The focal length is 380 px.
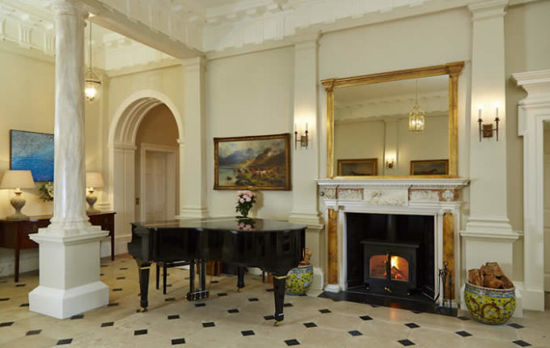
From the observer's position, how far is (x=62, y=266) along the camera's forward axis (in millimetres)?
4102

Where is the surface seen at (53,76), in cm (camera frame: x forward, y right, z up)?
(666, -388, 171)

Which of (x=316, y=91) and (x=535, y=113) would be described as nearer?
(x=535, y=113)

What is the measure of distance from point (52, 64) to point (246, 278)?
497cm

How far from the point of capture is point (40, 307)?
13.7ft

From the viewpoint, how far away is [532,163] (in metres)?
4.26

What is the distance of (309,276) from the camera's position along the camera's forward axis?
494 centimetres

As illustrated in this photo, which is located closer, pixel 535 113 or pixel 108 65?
pixel 535 113

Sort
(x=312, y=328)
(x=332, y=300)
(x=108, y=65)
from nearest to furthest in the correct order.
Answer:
(x=312, y=328)
(x=332, y=300)
(x=108, y=65)

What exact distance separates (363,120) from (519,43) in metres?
1.93

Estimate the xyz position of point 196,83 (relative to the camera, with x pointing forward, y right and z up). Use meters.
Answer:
(6.27, -1.30, 1.49)

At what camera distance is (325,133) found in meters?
5.26

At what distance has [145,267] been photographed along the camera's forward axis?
14.0ft

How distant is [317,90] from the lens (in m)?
5.32

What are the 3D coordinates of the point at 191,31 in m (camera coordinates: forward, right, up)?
(5.98, -1.32, 2.24)

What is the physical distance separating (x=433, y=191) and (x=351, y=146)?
3.87 feet

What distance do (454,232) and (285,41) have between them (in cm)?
350

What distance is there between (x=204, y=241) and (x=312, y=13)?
11.4 feet

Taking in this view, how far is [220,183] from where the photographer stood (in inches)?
245

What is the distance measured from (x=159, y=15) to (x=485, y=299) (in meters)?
5.36

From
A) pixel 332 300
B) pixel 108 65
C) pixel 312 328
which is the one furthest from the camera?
pixel 108 65

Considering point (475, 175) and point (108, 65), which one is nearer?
point (475, 175)

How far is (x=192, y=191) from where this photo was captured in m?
6.28
